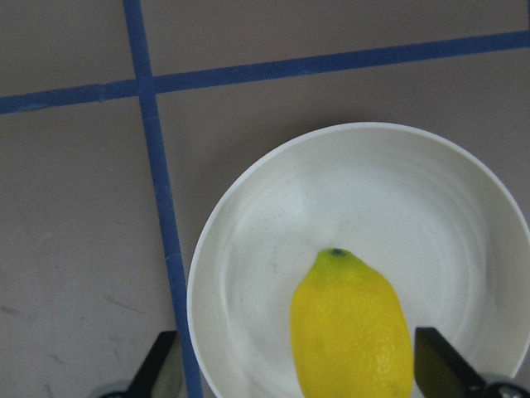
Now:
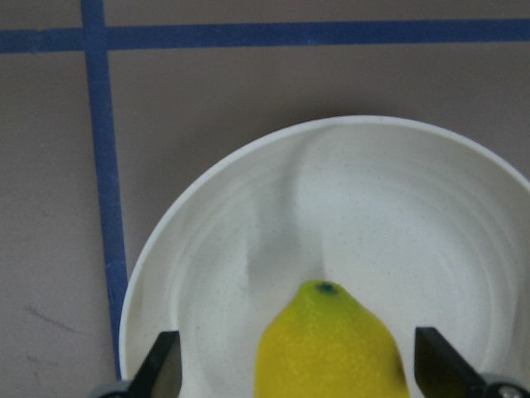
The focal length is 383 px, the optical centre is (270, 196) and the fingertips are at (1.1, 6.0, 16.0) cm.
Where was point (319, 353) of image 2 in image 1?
[337, 295]
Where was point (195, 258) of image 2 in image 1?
[235, 244]
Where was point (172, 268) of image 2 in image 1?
[219, 253]
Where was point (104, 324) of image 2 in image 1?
[168, 305]
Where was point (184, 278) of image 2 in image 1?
[228, 261]
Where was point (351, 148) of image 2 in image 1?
[345, 148]
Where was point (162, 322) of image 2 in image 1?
[214, 296]
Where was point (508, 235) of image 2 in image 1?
[472, 203]
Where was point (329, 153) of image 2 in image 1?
[328, 154]
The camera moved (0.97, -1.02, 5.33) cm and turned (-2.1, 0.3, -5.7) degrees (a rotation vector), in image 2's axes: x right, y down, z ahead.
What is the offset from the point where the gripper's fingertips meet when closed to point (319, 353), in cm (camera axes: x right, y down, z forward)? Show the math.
Same point in image 1: (337, 295)
Lens distortion: small
With the camera's turn undone = (337, 295) rotated by (2.1, -0.3, 5.7) degrees = (325, 286)
Shift in y = 286 − 353 = -67 px
Pixels from centre = 286 − 196 = 90 px
Depth = (focal length × move down − pixels from centre × move ahead) ÷ shift = (383 × (-1.02) − 90 × 5.33) ÷ (-67) = (-390.66 − 479.7) ÷ (-67) = -870.36 ÷ (-67) = 13.0 cm
Right of the camera = (x − centre x) × depth ÷ focal length = (319 − 270) × 13.0 ÷ 383 = 1.7 cm
Down from the camera = (y − centre y) × depth ÷ focal length = (353 − 196) × 13.0 ÷ 383 = 5.3 cm
Offset = (right, down, depth) − fingertips = (1.7, 5.3, 13.0) − (1.1, 6.0, 16.0) = (0.6, -0.7, -3.0) cm
Would the fingertips close on that exact spot? maybe
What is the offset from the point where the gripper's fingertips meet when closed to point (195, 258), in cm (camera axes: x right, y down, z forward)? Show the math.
Same point in image 1: (235, 244)
Lens distortion: small
With the camera's turn undone = (235, 244) rotated by (2.1, -0.3, 5.7) degrees = (229, 226)
Shift in x = 229 − 195 = 34 px
Pixels from centre = 229 − 270 = -41 px
Depth = (focal length × move right − pixels from centre × move ahead) ÷ shift = (383 × 0.97 − (-41) × 5.33) ÷ 34 = (371.51 − (-218.53)) ÷ 34 = 590.04 ÷ 34 = 17.4 cm
Right of the camera = (x − centre x) × depth ÷ focal length = (195 − 270) × 17.4 ÷ 383 = -3.4 cm
Down from the camera = (y − centre y) × depth ÷ focal length = (258 − 196) × 17.4 ÷ 383 = 2.8 cm
Offset = (right, down, depth) − fingertips = (-3.4, 2.8, 17.4) − (1.1, 6.0, 16.0) = (-4.5, -3.2, 1.4) cm
Would the fingertips close on that exact spot? no
